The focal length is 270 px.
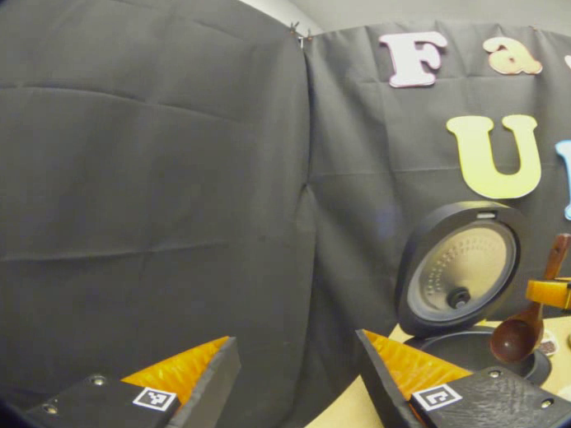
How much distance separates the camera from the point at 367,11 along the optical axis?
2.28 metres

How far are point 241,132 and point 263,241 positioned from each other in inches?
15.61

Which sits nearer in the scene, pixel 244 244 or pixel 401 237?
pixel 244 244

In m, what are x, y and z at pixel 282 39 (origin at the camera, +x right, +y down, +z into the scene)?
(-0.027, -0.926, 0.976)

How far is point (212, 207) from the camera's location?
692mm

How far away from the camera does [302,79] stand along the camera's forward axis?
1.04 m

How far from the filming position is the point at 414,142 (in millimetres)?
826

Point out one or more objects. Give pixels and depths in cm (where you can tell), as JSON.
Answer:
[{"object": "wooden spoon", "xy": [523, 327]}, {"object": "rice cooker", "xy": [477, 351]}, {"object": "black cloth wall", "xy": [115, 179], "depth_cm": 50.2}]

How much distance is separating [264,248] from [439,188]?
2.044 feet

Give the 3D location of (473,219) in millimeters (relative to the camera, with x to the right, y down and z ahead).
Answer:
(277, 12, 318)

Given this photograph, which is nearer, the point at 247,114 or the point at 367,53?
the point at 247,114

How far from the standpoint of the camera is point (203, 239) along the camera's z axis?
0.67m

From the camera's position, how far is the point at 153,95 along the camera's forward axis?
566mm

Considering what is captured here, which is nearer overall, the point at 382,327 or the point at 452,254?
the point at 452,254

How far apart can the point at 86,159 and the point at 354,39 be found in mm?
1235

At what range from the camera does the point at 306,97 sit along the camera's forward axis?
1.04 meters

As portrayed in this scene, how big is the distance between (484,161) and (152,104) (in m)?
1.03

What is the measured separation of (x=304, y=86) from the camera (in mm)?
1044
